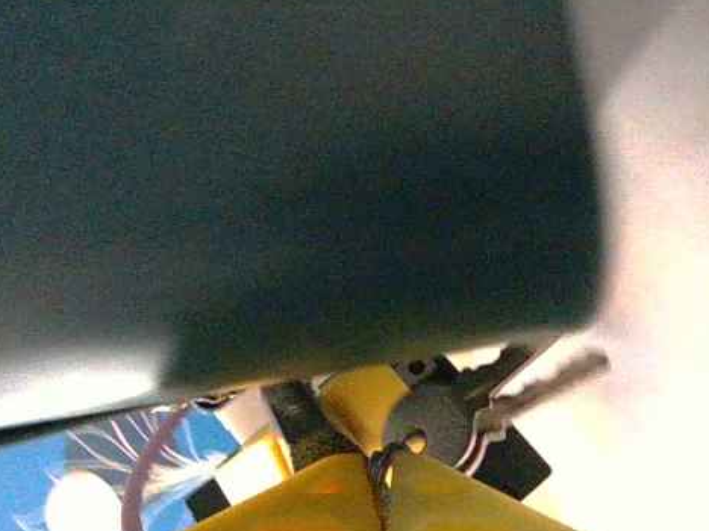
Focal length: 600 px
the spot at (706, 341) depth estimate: 13.7cm
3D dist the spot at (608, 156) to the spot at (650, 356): 7.0cm
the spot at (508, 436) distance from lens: 19.1cm
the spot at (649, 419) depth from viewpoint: 20.5cm
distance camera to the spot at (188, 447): 81.8cm
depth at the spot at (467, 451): 14.7cm
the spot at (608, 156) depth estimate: 14.1cm
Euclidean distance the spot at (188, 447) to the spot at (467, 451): 74.7cm
